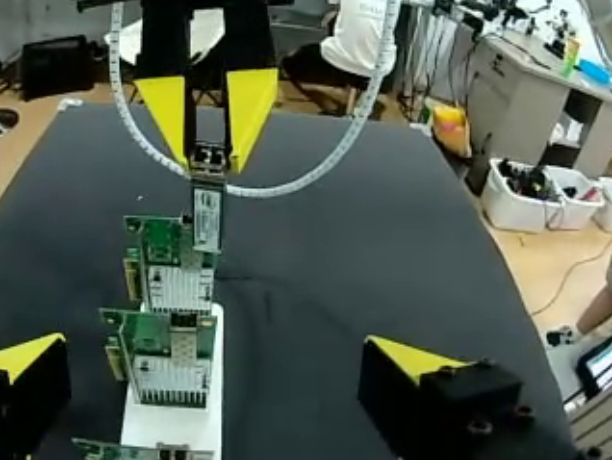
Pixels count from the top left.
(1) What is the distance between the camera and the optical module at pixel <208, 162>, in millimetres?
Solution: roughly 153 millimetres
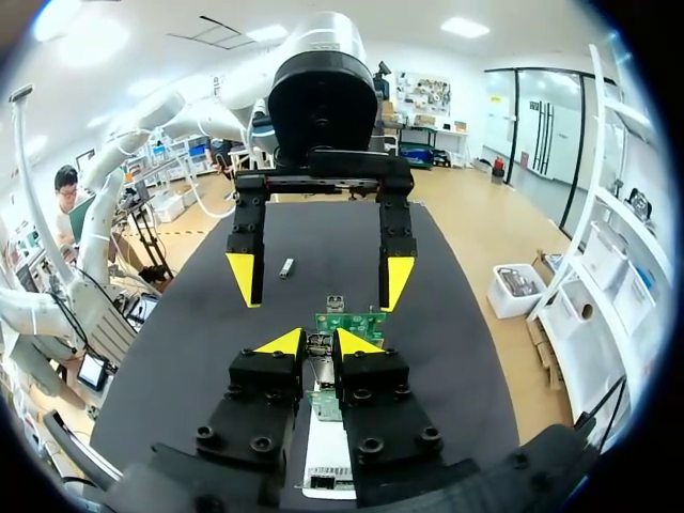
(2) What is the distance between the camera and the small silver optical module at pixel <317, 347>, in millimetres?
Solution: roughly 120 millimetres
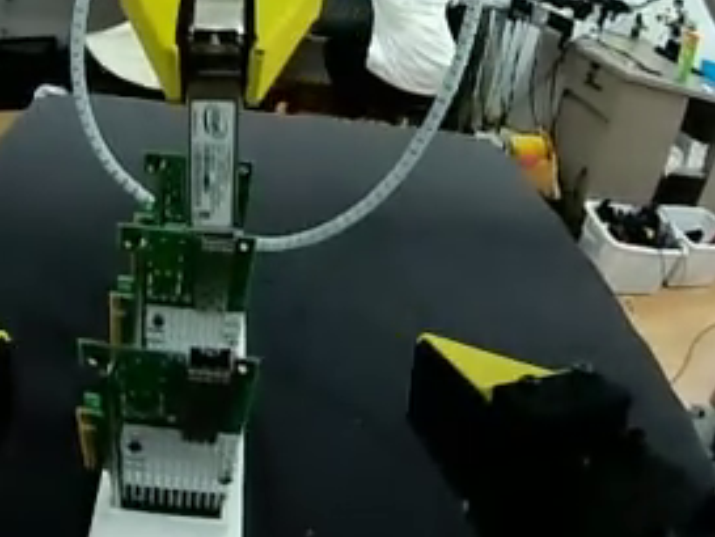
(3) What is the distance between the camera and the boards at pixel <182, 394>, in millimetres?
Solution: roughly 195 millimetres
